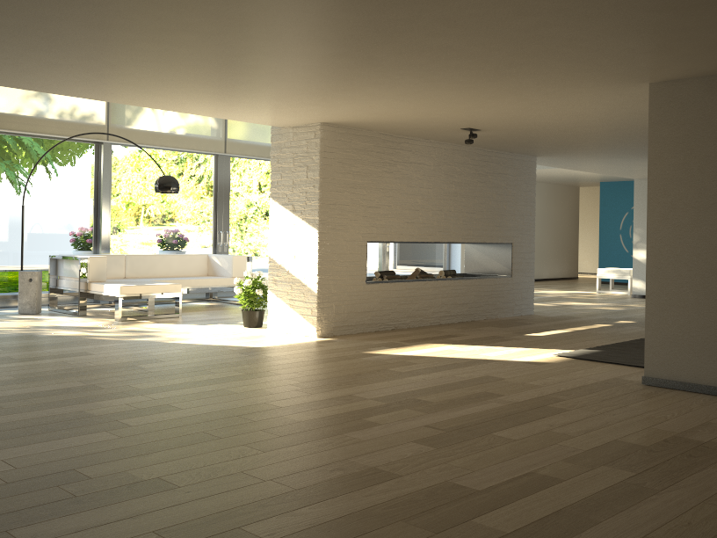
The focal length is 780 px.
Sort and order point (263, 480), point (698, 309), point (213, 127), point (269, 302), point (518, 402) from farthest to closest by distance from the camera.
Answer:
point (213, 127), point (269, 302), point (698, 309), point (518, 402), point (263, 480)

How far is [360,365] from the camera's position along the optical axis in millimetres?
5649

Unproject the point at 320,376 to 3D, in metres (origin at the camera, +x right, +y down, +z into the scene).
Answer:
(-0.25, 0.71, 5.15)

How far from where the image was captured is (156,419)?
386 centimetres

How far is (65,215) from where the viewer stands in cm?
960

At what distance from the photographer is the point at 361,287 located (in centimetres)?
749

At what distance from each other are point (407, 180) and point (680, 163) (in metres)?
3.32

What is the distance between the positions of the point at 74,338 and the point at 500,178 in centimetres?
509

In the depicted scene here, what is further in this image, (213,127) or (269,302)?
(213,127)

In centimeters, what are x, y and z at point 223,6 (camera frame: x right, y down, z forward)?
(-61, -118, 344)

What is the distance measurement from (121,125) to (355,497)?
323 inches

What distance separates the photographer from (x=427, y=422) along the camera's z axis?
3967 millimetres

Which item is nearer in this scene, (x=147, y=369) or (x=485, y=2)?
(x=485, y=2)

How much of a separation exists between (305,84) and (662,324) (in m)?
2.81

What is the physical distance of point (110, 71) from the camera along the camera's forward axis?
4875mm

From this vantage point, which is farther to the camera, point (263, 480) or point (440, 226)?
point (440, 226)

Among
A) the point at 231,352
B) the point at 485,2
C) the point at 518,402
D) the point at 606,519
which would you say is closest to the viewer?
the point at 606,519

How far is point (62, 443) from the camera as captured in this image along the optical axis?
3380 mm

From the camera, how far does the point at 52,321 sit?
7881mm

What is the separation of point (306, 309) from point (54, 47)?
355 centimetres

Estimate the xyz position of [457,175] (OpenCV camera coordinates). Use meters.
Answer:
(1.08, -1.02, 8.54)

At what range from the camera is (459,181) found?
8571mm

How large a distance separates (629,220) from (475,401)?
13.2 m
